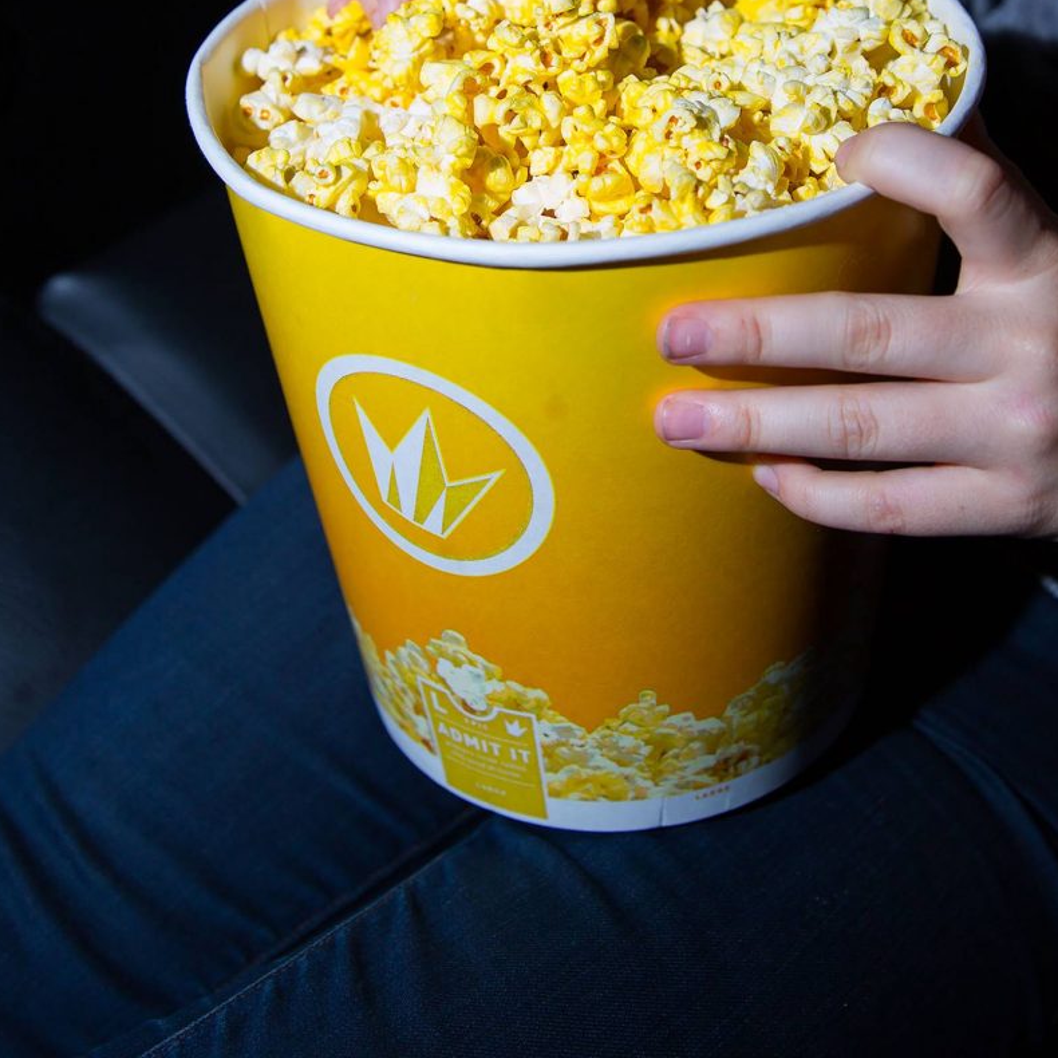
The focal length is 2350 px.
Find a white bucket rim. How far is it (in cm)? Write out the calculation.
Location: (589, 248)
Edge pixels: (222, 177), (980, 68)
Span in the image = √((980 − 222)² + (177 − 68)²) = 766 px
True span ≈ 16.2 cm
Depth = focal length × true span / span in the image = 2350 × 16.2 / 766 = 49.7 cm
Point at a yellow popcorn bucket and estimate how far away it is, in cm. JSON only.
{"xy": [560, 472], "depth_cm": 51.7}
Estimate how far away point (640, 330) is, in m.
0.492
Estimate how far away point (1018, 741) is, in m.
0.642
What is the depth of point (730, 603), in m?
0.553
